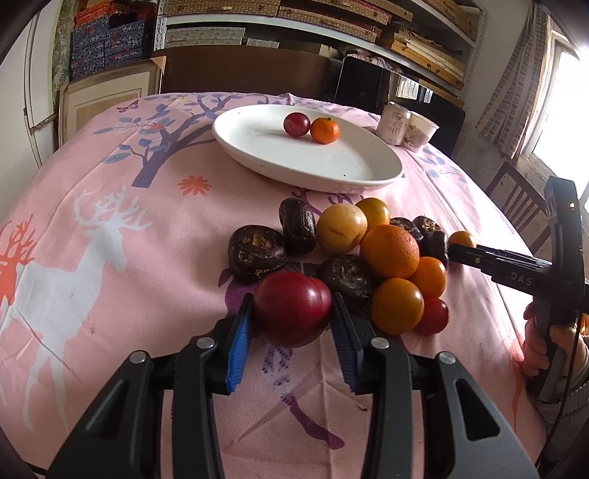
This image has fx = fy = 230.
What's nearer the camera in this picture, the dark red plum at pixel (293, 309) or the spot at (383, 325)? The dark red plum at pixel (293, 309), I think.
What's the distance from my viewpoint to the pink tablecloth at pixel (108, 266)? Approximately 5.0 in.
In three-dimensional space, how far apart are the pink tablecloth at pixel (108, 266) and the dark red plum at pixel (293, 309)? 5.5 in or so.
